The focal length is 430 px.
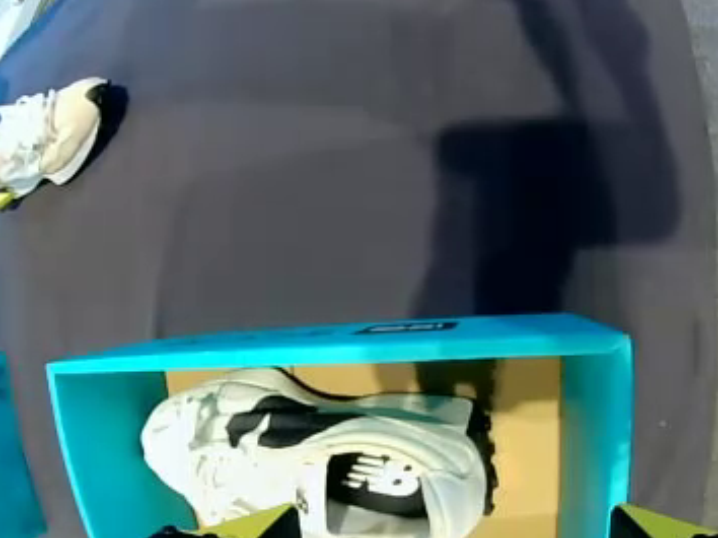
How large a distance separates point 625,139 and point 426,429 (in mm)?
261

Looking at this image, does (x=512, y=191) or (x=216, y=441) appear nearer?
(x=216, y=441)

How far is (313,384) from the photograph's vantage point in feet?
1.08

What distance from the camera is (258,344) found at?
0.758 feet

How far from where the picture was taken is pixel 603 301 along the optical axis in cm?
27.4

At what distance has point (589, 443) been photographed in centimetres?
18.9

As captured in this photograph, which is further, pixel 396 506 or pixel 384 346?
pixel 396 506

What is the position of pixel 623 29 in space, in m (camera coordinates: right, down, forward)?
(0.206, -0.222, 0.278)

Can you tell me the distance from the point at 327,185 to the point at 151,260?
198 millimetres

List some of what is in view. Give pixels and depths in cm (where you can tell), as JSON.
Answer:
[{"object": "pale low-top sneaker", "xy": [41, 139]}, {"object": "dark grey tabletop", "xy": [420, 96], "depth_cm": 32.4}, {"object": "teal cardboard shoebox", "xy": [595, 461], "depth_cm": 17.2}, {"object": "white-and-black sneaker", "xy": [317, 461], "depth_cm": 22.6}]

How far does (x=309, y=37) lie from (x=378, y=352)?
315mm

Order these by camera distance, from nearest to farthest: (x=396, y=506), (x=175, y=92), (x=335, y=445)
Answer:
1. (x=335, y=445)
2. (x=396, y=506)
3. (x=175, y=92)

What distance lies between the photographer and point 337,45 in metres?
0.35

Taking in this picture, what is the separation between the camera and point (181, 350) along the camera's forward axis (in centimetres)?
22.8

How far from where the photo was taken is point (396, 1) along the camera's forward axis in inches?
13.29

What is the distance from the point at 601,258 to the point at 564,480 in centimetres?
16.5

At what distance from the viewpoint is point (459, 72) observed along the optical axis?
0.32 m

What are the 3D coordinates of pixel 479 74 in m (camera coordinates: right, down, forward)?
(0.087, -0.160, 0.312)
